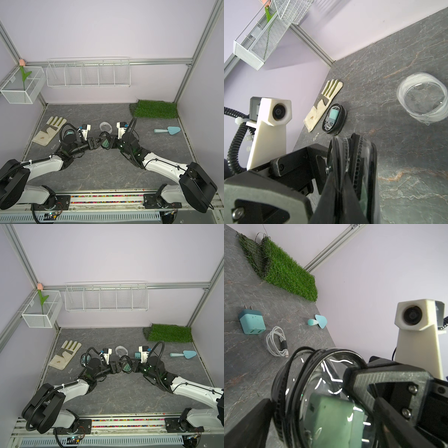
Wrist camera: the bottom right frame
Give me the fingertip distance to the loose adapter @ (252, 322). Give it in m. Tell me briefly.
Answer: Measured at the fingertips, my distance to the loose adapter @ (252, 322) is 0.232 metres.
